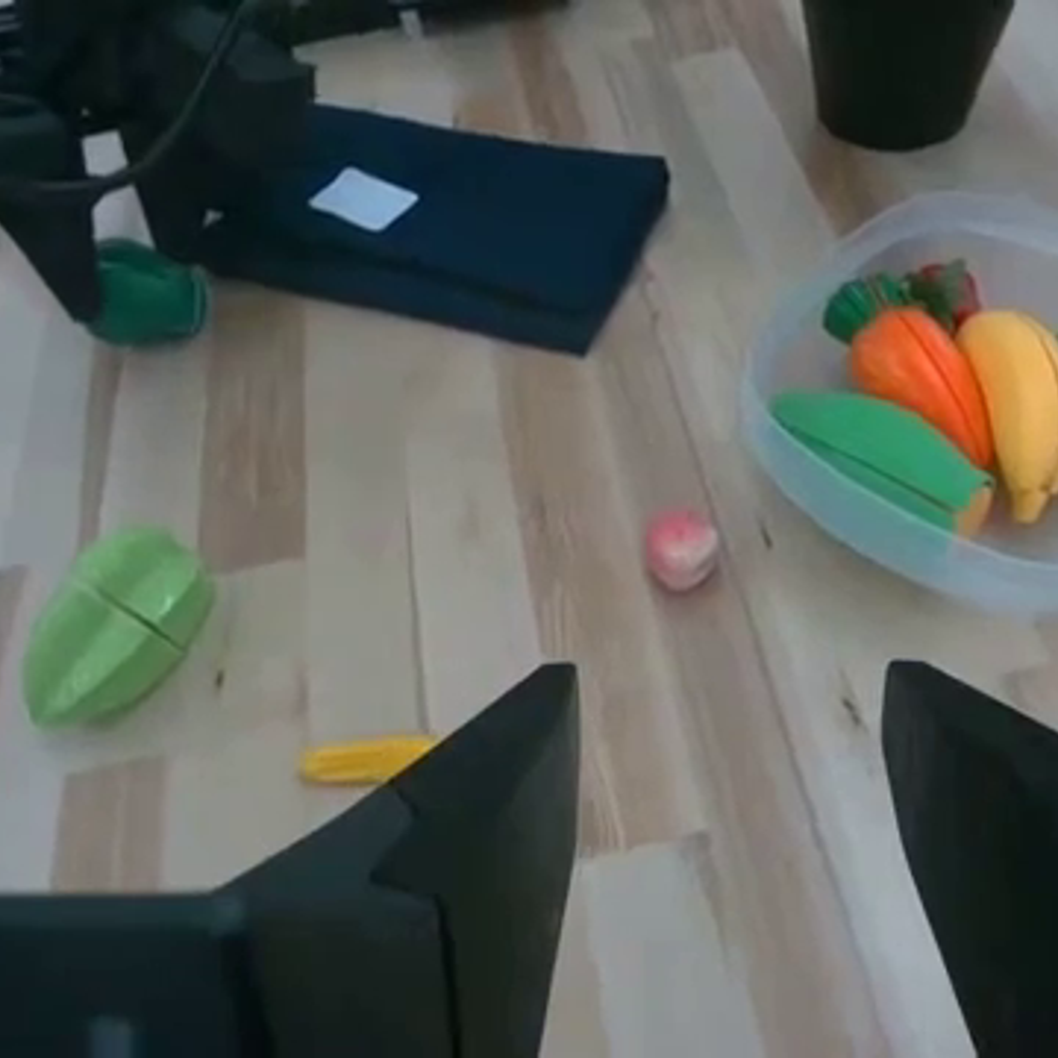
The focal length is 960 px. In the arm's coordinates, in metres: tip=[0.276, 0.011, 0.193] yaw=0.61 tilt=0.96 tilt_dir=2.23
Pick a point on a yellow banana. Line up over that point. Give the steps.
Yellow banana: at (1030, 398)
Going straight down, the gripper lands at: (734, 1000)
Offset right in the picture ≈ 0.117 m
Offset up in the picture ≈ 0.192 m
Picture right, in the arm's axes = (cos(yaw), sin(yaw)) = (cos(0.61), sin(0.61)) = (0.820, 0.573)
Picture up, in the arm's axes = (-sin(yaw), cos(yaw)) = (-0.573, 0.820)
Move = offset right × picture right + offset up × picture up = 0.117 × (0.820, 0.573) + 0.192 × (-0.573, 0.820) = (-0.014, 0.224) m
Target = tip + move = (0.276, 0.011) + (-0.014, 0.224) = (0.262, 0.235) m
Distance to move = √((-0.014)² + 0.224²) = 0.224 m
Lined up before moving (within 0.02 m)? 0.224 ≥ 0.02, so no
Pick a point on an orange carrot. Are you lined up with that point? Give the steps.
Orange carrot: at (921, 377)
Going straight down, the gripper lands at: (734, 1000)
Offset right in the picture ≈ 0.081 m
Offset up in the picture ≈ 0.206 m
Picture right, in the arm's axes = (cos(yaw), sin(yaw)) = (cos(0.61), sin(0.61)) = (0.820, 0.573)
Picture up, in the arm's axes = (-sin(yaw), cos(yaw)) = (-0.573, 0.820)
Move = offset right × picture right + offset up × picture up = 0.081 × (0.820, 0.573) + 0.206 × (-0.573, 0.820) = (-0.052, 0.215) m
Target = tip + move = (0.276, 0.011) + (-0.052, 0.215) = (0.224, 0.226) m
Distance to move = √((-0.052)² + 0.215²) = 0.221 m
Lined up (within 0.02 m)? 0.221 ≥ 0.02, so no
